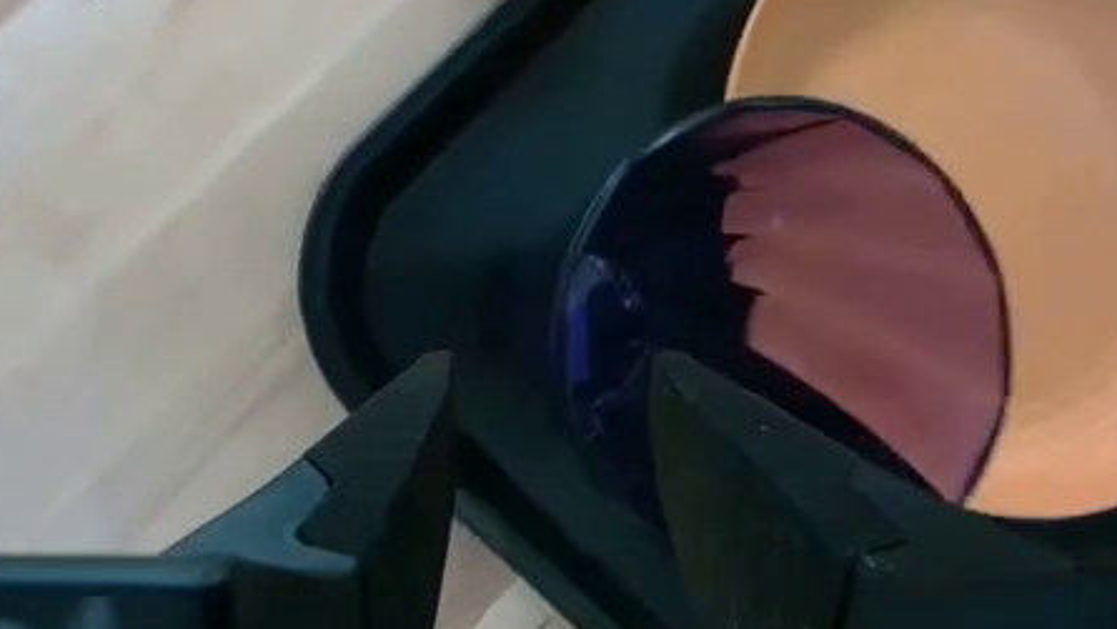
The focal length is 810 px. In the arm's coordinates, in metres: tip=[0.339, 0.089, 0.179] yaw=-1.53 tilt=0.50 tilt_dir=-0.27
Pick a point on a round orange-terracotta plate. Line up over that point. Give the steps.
Round orange-terracotta plate: pixel (993, 6)
Where the gripper would land: (432, 371)
Error right in the picture: about 0.236 m
Error up in the picture: about 0.152 m
Picture right, in the arm's axes = (cos(yaw), sin(yaw)) = (cos(-1.53), sin(-1.53)) = (0.041, -0.999)
Picture up, in the arm's axes = (-sin(yaw), cos(yaw)) = (0.999, 0.041)
Move = error right * picture right + error up * picture up = 0.236 * (0.041, -0.999) + 0.152 * (0.999, 0.041) = (0.162, -0.230) m
Target = tip + move = (0.339, 0.089) + (0.162, -0.230) = (0.501, -0.141) m
Length of the move = sqrt(0.162^2 + (-0.230)^2) = 0.281 m
Lined up before moving (within 0.02 m)? 0.281 >= 0.02, so no
